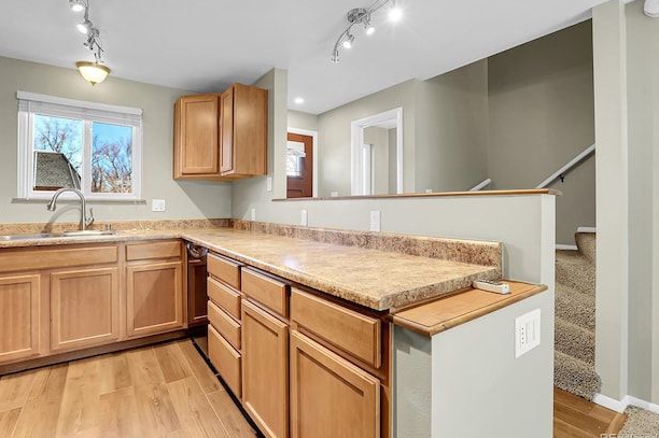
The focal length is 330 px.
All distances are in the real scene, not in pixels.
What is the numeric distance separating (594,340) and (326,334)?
1.97m

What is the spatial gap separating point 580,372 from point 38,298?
3542 mm

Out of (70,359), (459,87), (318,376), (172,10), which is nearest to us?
(318,376)

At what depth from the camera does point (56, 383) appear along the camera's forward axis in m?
2.08

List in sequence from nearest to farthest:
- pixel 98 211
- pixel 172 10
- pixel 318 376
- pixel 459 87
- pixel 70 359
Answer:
pixel 318 376, pixel 172 10, pixel 70 359, pixel 98 211, pixel 459 87

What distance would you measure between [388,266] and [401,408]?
0.54 meters

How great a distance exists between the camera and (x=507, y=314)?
1.04 m

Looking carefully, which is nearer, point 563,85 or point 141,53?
point 141,53

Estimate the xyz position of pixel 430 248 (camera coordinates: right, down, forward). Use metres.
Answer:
(0.46, 0.13, 1.51)

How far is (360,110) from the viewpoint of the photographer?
3853mm

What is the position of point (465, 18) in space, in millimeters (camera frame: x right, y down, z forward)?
(903, -1329, 2175)

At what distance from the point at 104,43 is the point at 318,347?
8.95 feet

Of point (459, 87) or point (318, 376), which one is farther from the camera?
point (459, 87)

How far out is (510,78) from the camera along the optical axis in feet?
12.6

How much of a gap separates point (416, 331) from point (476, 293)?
1.26ft

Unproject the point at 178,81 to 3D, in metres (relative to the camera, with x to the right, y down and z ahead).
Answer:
(-1.47, -1.34, 3.15)

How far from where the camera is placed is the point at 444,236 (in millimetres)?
1478

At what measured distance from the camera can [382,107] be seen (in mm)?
3546

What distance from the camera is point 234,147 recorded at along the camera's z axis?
9.19 ft

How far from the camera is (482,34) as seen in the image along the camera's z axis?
239 cm

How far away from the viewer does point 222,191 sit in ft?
11.9

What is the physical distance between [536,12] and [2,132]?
404 centimetres

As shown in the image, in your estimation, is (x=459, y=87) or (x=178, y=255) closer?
(x=178, y=255)
